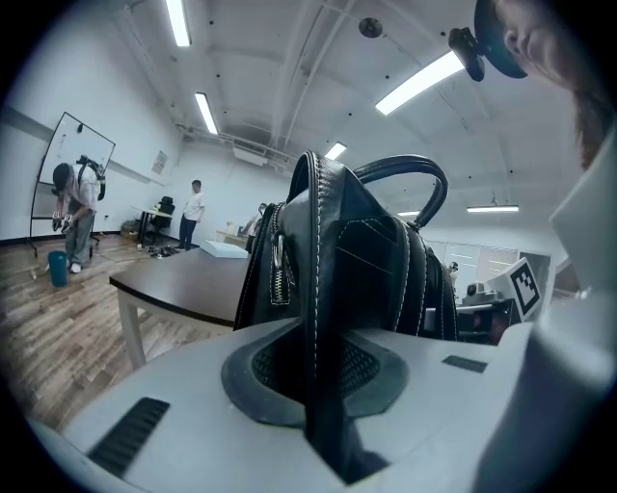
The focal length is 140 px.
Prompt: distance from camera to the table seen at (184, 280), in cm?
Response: 47 cm.

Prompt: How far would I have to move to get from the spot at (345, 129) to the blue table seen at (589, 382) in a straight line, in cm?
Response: I can't answer that: there isn't a blue table in the photo.

